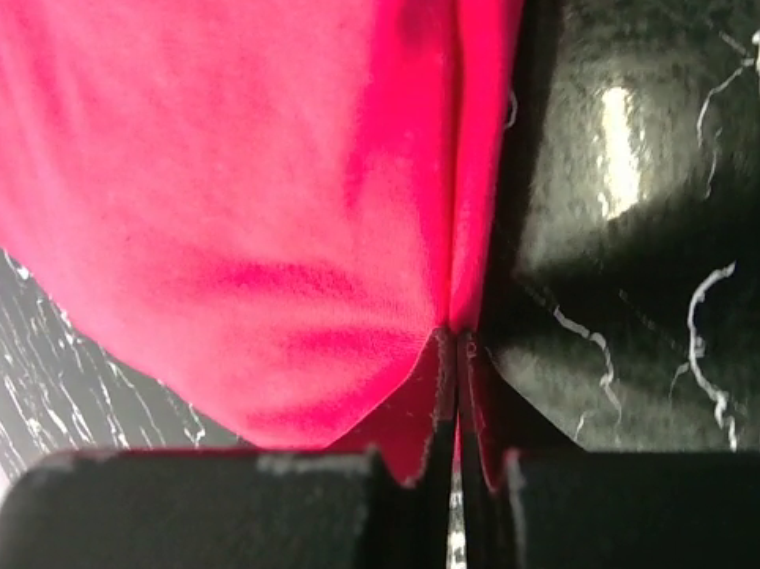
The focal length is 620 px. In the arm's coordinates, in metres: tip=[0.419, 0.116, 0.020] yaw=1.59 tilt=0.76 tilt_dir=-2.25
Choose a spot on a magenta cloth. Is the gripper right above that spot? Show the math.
Magenta cloth: pixel (230, 89)
Spot straight below the gripper: (477, 330)
Error right in the image ≈ -0.050 m
Error up in the image ≈ 0.059 m
Image right, in the arm's axes = (cos(yaw), sin(yaw)) = (cos(1.59), sin(1.59)) = (-0.019, 1.000)
Image up, in the arm's axes = (-sin(yaw), cos(yaw)) = (-1.000, -0.019)
Move = error right × image right + error up × image up = -0.050 × (-0.019, 1.000) + 0.059 × (-1.000, -0.019) = (-0.058, -0.051) m
Target = tip + move = (0.419, 0.116) + (-0.058, -0.051) = (0.361, 0.065) m
Distance to move = √((-0.058)² + (-0.051)²) = 0.077 m
Lined up (within 0.02 m)? 0.077 ≥ 0.02, so no
